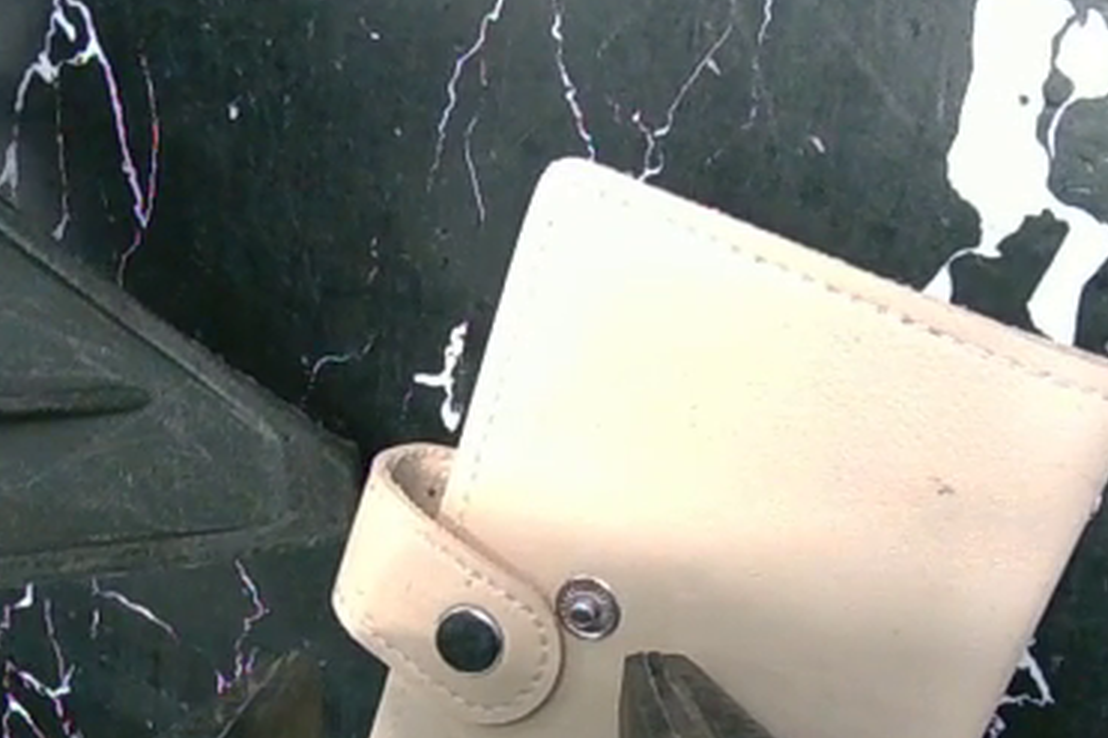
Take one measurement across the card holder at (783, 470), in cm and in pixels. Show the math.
Actual span ≈ 8.3 cm
Opposite edges: (403, 446), (977, 734)
Span in pixels = √((977 - 403)² + (734 - 446)²) = 642 px
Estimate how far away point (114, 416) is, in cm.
15.8
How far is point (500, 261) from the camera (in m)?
0.166
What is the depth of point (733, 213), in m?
0.149
